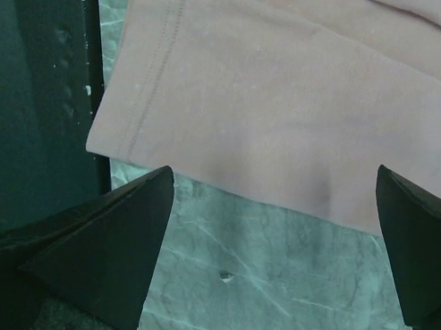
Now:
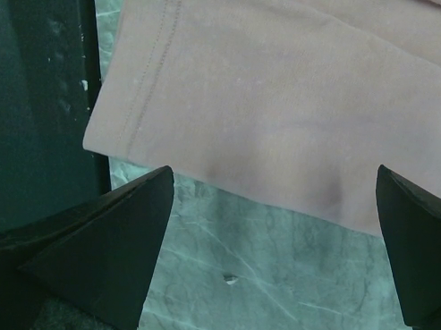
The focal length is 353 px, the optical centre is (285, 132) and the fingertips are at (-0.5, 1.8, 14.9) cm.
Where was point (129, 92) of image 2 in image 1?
[131, 96]
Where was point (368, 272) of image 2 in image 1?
[358, 268]
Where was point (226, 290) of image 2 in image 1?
[223, 288]
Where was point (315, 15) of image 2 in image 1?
[305, 25]
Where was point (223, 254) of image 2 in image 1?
[219, 252]
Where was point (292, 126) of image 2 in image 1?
[285, 127]
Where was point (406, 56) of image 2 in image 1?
[390, 62]
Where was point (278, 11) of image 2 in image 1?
[271, 20]
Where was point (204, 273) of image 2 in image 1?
[201, 271]
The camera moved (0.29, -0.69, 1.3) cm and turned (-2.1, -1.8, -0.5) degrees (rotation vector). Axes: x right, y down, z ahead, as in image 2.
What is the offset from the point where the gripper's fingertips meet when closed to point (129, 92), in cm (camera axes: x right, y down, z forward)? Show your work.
Same point in image 1: (131, 96)
Lens distortion: small
Corrected for the turn = (131, 96) rotated by (2.1, 1.8, 0.5) degrees = (144, 82)
Parallax in x = 144 - 129 = 15 px
Pixels from centre = 144 - 285 = -141 px
Depth = (focal length * move right - pixels from centre * move ahead) / parallax = (353 * 0.29 - (-141) * 1.3) / 15 = (102.37 - (-183.3)) / 15 = 285.67 / 15 = 19.0 cm
Right of the camera = (x - centre x) * depth / focal length = (129 - 285) * 19.0 / 353 = -8.4 cm
Down from the camera = (y - centre y) * depth / focal length = (92 - 132) * 19.0 / 353 = -2.2 cm
Offset = (right, down, depth) - fingertips = (-8.4, -2.2, 19.0) - (-0.5, 1.8, 14.9) = (-7.9, -4.0, 4.1) cm
Between the fingers? no
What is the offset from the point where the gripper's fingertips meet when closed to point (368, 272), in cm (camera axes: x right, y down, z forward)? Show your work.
Same point in image 1: (358, 268)
Lens distortion: small
Corrected for the turn = (358, 268) rotated by (2.1, 1.8, 0.5) degrees = (367, 255)
Parallax in y = 255 - 272 = -17 px
Pixels from centre = 255 - 132 = 123 px
Depth = (focal length * move down - pixels from centre * move ahead) / parallax = (353 * (-0.69) - 123 * 1.3) / (-17) = (-243.57 - 159.9) / (-17) = -403.47 / (-17) = 23.7 cm
Right of the camera = (x - centre x) * depth / focal length = (368 - 285) * 23.7 / 353 = 5.6 cm
Down from the camera = (y - centre y) * depth / focal length = (272 - 132) * 23.7 / 353 = 9.4 cm
Offset = (right, down, depth) - fingertips = (5.6, 9.4, 23.7) - (-0.5, 1.8, 14.9) = (6.1, 7.6, 8.8) cm
Between the fingers? no
